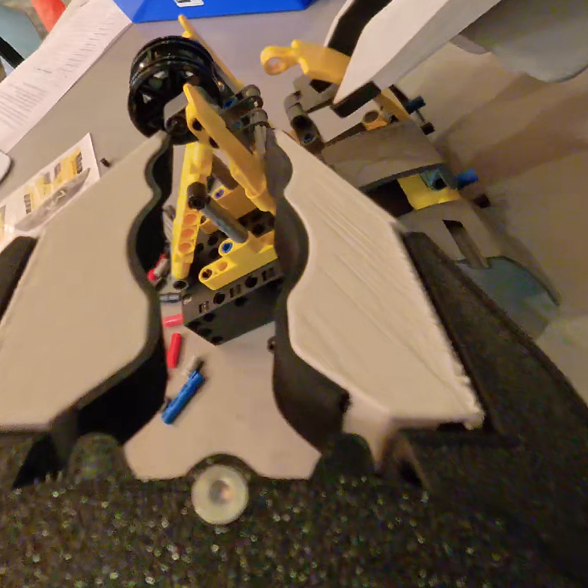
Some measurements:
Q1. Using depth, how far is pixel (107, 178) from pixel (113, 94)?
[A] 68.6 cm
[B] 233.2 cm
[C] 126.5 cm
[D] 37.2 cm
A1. D

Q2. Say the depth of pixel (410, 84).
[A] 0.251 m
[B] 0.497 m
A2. A

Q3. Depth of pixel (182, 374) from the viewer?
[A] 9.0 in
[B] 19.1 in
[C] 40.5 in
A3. A

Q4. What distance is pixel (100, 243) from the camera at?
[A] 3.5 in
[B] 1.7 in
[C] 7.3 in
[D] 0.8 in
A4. A

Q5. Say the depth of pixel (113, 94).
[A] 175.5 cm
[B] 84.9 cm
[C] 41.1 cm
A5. C

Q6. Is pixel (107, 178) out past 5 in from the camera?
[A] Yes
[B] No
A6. B

